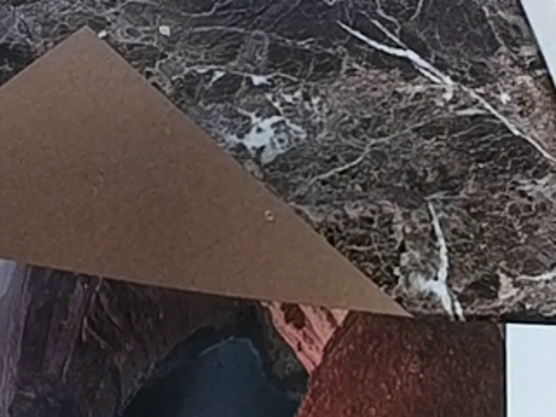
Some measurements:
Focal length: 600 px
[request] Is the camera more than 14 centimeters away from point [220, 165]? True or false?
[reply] true
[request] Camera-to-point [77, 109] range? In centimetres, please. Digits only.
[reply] 28.8
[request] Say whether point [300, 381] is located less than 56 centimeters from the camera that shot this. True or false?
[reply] true
